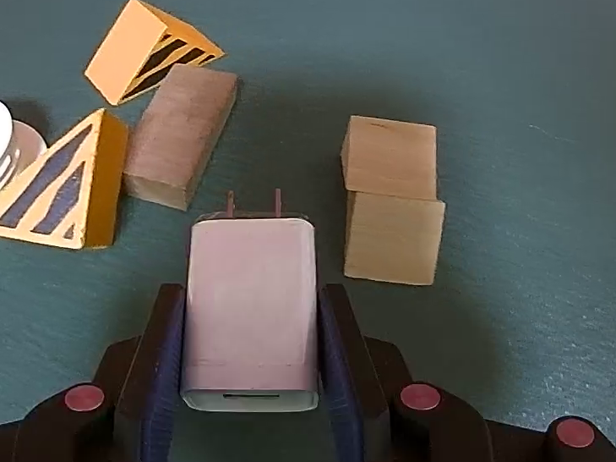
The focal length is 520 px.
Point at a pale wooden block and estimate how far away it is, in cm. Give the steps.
Location: (387, 157)
Endpoints: (341, 151), (435, 163)
Apparent size = √((435 − 341)² + (163 − 151)²) = 95 px
Real size ≈ 3.2 cm
Depth = focal length × real size ÷ apparent size = 520 × 3.2 ÷ 95 = 17.5 cm
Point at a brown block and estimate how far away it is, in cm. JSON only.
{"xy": [176, 134], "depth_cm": 18.2}
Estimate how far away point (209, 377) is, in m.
0.10
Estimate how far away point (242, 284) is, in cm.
11.4
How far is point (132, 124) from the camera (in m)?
0.20
